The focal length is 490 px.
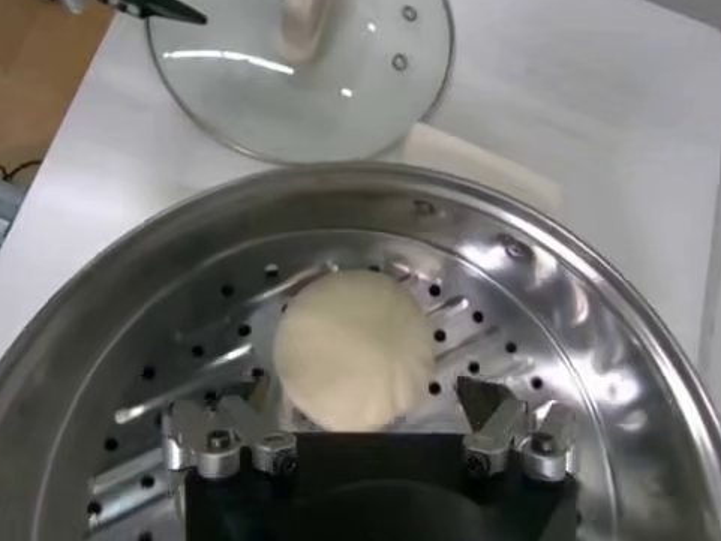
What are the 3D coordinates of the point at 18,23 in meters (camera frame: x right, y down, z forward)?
(-0.837, -0.605, 1.158)

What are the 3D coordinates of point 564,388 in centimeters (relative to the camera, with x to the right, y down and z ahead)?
(10.2, 5.9, 25.0)

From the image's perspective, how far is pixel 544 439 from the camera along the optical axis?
154 millimetres

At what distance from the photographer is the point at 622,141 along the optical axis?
492 mm

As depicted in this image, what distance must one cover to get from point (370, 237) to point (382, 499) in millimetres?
143

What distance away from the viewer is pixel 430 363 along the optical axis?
229 mm

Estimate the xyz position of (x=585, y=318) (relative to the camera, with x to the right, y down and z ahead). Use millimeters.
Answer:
(101, 22, 225)

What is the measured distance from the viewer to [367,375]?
0.708 feet

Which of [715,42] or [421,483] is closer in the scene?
[421,483]

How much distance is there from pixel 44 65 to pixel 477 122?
116.3cm

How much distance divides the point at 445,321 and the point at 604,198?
30.3 cm

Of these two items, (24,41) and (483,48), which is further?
(24,41)

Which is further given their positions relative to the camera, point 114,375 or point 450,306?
point 450,306

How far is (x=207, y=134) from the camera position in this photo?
0.419 metres

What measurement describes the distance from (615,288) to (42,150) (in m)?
1.261

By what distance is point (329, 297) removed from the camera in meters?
0.226

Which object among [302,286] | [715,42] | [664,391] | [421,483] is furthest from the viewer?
[715,42]

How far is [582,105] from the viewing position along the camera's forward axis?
1.616 feet

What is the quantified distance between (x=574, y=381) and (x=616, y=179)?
0.308 meters

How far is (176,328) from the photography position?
232 mm

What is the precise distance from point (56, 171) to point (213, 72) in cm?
15.7

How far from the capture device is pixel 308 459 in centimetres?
15.1

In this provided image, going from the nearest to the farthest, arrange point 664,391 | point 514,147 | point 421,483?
point 421,483, point 664,391, point 514,147
